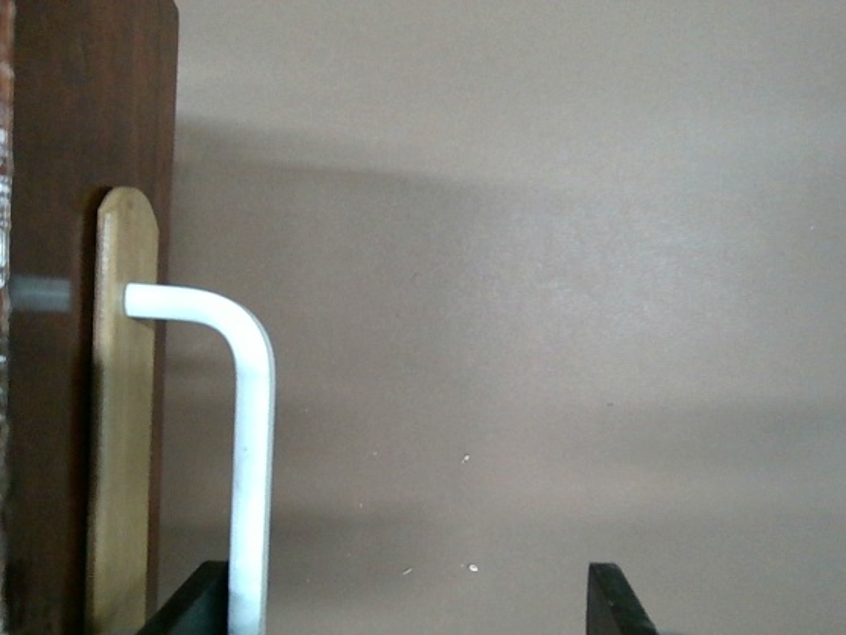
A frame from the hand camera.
How should I move, left or right, to get my gripper in line with the white bar handle?

To line up with the white bar handle, the gripper must shift left.

Does the hand have to go higher or lower in its camera image to point at the white bar handle?

To point straight at the white bar handle, the robot's hand shifts in its camera picture up.

